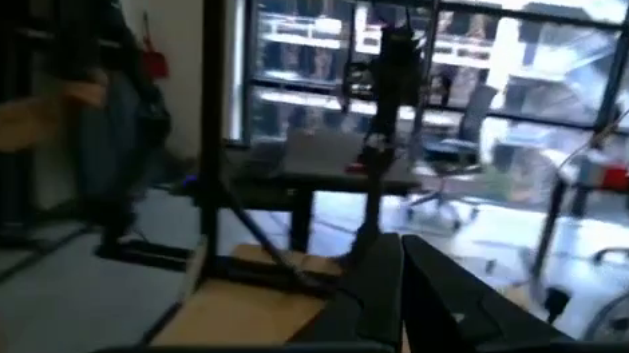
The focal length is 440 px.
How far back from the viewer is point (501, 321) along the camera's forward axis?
0.060 meters

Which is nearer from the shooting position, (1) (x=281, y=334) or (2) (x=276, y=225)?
(1) (x=281, y=334)

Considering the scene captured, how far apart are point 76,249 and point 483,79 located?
333.3 cm

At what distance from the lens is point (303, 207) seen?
139.9 cm

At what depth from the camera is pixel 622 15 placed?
3.313 m

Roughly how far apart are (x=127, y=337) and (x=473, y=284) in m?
2.276

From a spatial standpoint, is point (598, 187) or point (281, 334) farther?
point (598, 187)

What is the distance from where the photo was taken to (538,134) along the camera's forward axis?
146.08 inches

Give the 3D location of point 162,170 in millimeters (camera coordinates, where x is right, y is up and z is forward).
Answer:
(-1299, 52, 3935)

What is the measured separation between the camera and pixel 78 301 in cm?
229.7

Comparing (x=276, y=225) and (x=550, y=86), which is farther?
(x=550, y=86)

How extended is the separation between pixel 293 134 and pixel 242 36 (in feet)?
8.253

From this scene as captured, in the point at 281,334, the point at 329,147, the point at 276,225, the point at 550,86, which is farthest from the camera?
the point at 550,86

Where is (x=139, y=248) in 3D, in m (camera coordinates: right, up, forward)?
(-0.422, -0.175, 1.115)

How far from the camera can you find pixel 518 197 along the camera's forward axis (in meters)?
3.851

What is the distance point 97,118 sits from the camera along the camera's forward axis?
3.094 meters

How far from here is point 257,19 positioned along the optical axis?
12.976ft

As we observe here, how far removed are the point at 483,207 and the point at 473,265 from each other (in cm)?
113.5

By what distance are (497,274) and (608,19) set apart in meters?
2.402

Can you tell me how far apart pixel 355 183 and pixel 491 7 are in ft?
9.730

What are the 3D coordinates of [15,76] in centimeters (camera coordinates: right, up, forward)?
(-172.2, 57.9, 271.8)

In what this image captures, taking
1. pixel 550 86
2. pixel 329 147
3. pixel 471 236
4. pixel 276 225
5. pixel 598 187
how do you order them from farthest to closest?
pixel 550 86 → pixel 471 236 → pixel 598 187 → pixel 329 147 → pixel 276 225

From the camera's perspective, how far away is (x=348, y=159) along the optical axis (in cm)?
153.8
